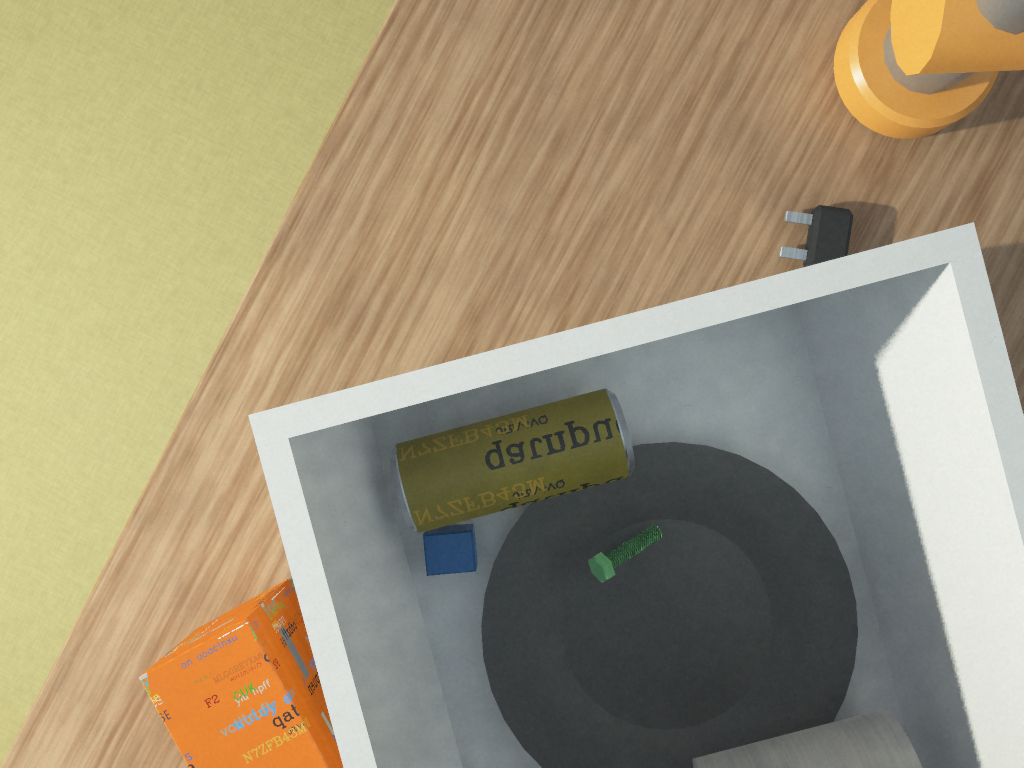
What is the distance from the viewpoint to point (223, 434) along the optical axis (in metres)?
0.613

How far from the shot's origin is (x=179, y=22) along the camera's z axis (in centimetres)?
154.3

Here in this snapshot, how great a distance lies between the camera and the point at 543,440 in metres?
0.544

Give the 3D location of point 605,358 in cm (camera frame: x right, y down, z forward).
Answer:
(5.8, -1.6, 60.9)

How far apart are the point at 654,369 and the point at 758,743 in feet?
0.745

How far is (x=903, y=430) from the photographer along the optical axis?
487 mm

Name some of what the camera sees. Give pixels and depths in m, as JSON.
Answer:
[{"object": "plate", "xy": [669, 616], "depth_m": 0.608}, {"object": "block", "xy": [450, 550], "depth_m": 0.584}]

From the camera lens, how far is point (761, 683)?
0.607 m

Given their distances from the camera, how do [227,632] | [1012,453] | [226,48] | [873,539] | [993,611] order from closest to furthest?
[1012,453] → [993,611] → [227,632] → [873,539] → [226,48]

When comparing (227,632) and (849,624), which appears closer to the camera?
(227,632)

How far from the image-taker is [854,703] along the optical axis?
61.3 centimetres

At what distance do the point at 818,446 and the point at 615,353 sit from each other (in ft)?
0.456

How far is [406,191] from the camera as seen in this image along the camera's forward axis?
611mm

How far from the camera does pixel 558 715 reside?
602 mm

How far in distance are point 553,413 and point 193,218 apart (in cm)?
116.0

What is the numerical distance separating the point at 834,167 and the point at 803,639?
11.51 inches

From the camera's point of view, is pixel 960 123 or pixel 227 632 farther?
pixel 960 123

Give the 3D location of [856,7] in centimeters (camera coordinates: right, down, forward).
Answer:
(21.4, -23.4, 60.9)
